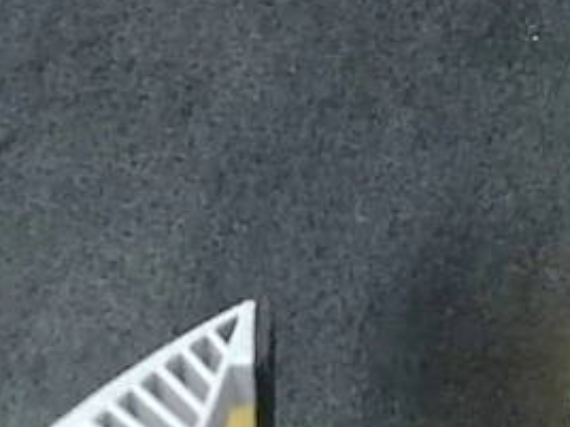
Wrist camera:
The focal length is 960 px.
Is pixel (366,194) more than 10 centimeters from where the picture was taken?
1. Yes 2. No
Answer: 1. Yes
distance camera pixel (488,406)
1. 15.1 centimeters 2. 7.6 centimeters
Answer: 1. 15.1 centimeters
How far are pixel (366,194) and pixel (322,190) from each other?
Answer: 0.7 centimeters.
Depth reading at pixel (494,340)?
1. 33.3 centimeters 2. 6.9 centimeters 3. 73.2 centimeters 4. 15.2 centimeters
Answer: 4. 15.2 centimeters
